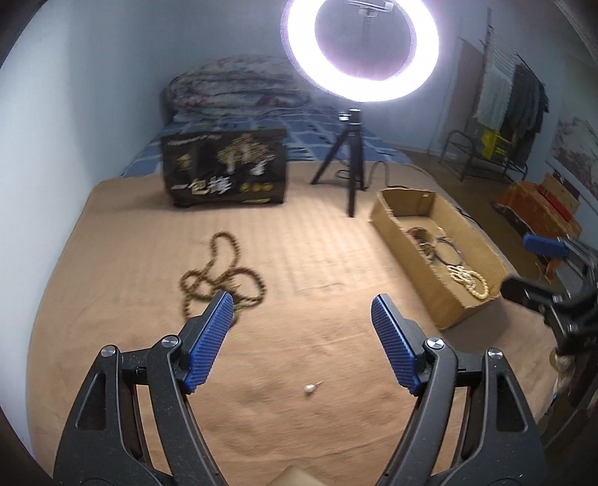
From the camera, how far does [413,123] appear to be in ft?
5.689

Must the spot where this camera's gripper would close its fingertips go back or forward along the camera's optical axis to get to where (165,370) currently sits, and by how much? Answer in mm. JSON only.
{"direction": "back", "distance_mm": 74}

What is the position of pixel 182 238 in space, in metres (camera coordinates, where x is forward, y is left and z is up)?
(0.344, 0.191, -0.003)

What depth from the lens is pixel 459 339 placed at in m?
0.245

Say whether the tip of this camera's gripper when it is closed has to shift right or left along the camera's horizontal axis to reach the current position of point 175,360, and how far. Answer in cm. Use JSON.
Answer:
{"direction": "left", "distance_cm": 4.4}

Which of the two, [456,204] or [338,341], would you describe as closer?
[338,341]

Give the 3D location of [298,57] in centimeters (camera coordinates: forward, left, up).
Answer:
(27.9, 0.1, 27.8)

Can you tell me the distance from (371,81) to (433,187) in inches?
16.48

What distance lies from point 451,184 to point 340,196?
150.0cm

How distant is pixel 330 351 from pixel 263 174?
30.3 cm

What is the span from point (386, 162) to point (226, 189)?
0.506 m

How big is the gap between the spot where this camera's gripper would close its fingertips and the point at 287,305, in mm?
157

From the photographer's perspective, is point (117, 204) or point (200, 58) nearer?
point (117, 204)

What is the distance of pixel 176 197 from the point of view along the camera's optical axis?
0.389m

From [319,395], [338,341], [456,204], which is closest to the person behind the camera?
[319,395]

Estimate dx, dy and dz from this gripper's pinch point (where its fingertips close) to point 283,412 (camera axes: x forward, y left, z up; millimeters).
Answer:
(49, 16, -142)

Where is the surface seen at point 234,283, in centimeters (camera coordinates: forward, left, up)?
(29.4, 8.6, -6.3)

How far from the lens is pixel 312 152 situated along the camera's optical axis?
2.265 ft

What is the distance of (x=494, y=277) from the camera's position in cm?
29.0

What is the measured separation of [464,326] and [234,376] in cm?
32.0

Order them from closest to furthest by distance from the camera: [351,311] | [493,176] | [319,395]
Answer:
1. [319,395]
2. [351,311]
3. [493,176]

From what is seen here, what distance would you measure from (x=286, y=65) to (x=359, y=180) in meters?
0.772

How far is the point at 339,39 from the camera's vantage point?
0.272 m

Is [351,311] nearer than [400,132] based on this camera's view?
Yes

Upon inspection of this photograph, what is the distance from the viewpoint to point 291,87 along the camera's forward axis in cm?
94.3

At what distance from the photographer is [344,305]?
0.284m

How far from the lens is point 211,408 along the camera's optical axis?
0.564 feet
